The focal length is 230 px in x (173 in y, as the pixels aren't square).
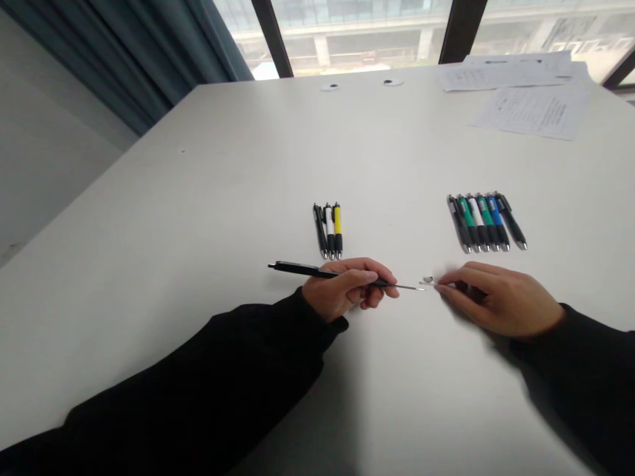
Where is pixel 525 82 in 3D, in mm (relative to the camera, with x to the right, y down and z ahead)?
(571, -569, 549)

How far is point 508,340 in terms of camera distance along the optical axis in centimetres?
22.6

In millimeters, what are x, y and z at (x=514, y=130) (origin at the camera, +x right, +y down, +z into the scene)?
(435, -315, 449)

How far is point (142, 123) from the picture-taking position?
1200 mm

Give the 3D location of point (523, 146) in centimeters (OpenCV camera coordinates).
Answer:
(43.0, -25.3, 42.3)

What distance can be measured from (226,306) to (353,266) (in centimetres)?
19.2

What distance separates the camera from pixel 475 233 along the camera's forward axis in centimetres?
31.4

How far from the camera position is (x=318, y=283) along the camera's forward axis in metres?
0.239

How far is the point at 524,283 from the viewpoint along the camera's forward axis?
0.673 feet

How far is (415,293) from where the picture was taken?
291 millimetres

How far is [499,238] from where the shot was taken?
30.1 centimetres

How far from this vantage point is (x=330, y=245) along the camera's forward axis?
0.352m

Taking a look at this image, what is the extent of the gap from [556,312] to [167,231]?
54.2cm

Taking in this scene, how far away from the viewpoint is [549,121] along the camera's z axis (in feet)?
1.447
